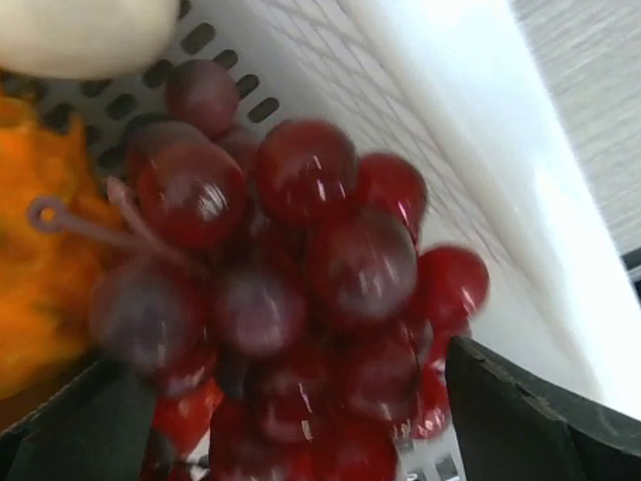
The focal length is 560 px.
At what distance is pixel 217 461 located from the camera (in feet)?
0.405

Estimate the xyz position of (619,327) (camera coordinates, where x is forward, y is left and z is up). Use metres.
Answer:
(0.101, -0.055, -0.016)

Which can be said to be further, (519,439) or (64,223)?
(64,223)

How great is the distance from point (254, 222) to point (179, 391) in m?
0.041

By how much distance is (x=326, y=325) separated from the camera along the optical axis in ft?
0.393

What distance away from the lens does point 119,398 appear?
9.6 centimetres

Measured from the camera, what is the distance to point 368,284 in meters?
0.111

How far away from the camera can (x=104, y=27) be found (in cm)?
10.5

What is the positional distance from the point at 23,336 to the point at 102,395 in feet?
0.076

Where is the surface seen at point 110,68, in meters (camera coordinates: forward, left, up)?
(0.116, 0.044, 0.036)

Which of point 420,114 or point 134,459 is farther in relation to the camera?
point 134,459

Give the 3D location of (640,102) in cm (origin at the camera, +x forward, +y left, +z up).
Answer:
(20.0, -11.3, 4.9)

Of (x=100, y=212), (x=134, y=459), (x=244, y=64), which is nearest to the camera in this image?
(x=134, y=459)

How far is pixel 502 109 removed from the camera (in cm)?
6.9

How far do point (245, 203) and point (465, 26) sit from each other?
72 millimetres

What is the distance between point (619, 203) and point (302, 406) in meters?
0.176

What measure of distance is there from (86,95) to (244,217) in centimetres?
6.5

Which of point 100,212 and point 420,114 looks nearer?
point 420,114

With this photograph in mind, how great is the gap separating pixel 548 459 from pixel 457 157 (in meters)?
0.042

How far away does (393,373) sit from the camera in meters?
0.118

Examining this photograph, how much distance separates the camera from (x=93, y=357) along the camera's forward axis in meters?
0.114

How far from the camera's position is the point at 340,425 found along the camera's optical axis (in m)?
0.122

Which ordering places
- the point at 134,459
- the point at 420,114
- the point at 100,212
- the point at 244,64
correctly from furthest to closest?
the point at 244,64
the point at 100,212
the point at 134,459
the point at 420,114
